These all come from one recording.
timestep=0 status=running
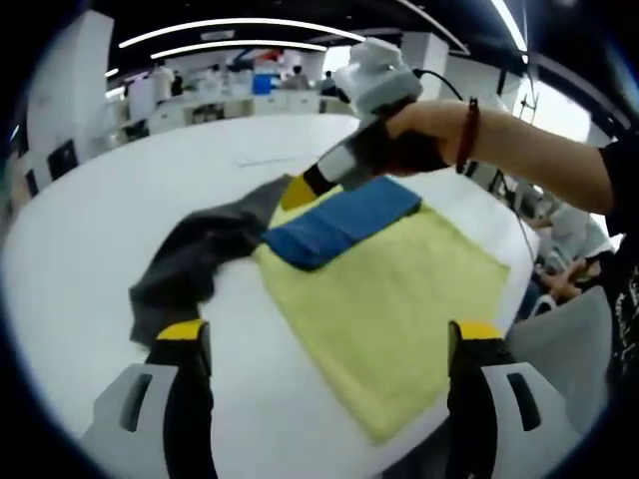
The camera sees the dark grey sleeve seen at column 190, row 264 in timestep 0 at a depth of 20.9 centimetres.
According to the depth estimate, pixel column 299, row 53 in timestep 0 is 468.8 centimetres from the camera.
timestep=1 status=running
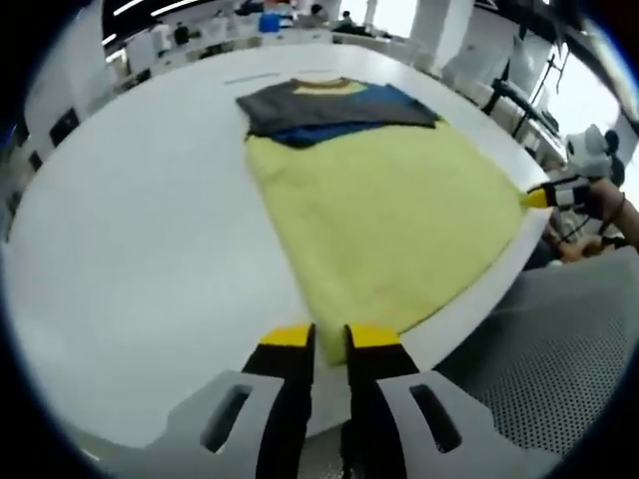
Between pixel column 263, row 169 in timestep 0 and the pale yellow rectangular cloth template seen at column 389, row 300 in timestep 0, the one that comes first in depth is the pale yellow rectangular cloth template seen at column 389, row 300 in timestep 0.
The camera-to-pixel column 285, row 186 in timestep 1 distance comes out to 18.4 centimetres.
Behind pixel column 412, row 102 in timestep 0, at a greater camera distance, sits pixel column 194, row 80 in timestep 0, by 372.0 centimetres.
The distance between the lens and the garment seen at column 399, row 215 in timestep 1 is 18.0 centimetres.
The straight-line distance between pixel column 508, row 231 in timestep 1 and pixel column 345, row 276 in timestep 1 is 21.8 centimetres.
